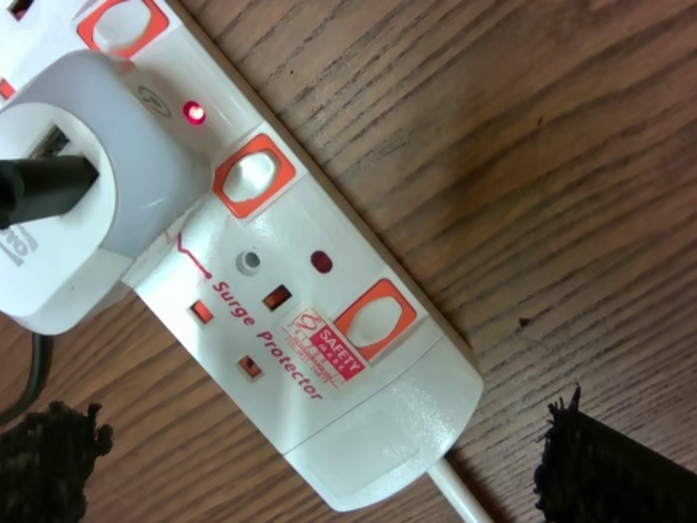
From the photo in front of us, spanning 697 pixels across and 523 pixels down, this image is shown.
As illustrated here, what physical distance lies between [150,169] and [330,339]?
6.9cm

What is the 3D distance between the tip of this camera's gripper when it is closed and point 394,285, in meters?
0.055

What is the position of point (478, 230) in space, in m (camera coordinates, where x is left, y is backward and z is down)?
(-0.041, -0.153, -0.010)

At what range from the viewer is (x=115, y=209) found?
0.101 meters

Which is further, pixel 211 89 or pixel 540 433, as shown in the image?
pixel 540 433

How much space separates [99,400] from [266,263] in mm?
108

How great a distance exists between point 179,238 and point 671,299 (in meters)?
0.152

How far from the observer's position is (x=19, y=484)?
0.070m

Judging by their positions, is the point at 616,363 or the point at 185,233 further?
the point at 616,363

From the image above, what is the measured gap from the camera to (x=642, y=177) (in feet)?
0.471

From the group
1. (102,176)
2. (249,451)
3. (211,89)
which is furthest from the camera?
(249,451)

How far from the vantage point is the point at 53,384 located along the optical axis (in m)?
0.187

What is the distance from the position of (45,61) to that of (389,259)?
0.116 meters

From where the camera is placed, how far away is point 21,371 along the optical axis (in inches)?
7.34

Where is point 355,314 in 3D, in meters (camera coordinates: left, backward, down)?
(-0.002, -0.138, 0.015)

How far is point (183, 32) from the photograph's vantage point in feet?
0.424

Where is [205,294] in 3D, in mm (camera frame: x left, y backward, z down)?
(43, -140, 10)

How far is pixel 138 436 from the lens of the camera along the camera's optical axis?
18.8 cm

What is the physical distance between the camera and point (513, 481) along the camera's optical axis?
173mm

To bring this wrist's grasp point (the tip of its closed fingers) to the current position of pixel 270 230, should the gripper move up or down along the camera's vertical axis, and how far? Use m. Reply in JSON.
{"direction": "up", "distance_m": 0.043}

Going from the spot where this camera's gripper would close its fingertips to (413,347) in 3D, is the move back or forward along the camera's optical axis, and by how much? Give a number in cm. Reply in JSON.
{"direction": "forward", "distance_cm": 4.5}

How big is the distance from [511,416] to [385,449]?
51mm

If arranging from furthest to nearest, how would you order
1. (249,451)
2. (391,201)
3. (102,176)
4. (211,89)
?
(249,451) → (391,201) → (211,89) → (102,176)

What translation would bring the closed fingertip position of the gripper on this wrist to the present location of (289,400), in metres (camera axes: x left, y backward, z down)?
(0.013, -0.051, 0.009)

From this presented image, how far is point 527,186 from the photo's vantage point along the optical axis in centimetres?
14.8

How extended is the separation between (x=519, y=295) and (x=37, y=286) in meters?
0.139

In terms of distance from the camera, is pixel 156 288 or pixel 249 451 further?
pixel 249 451
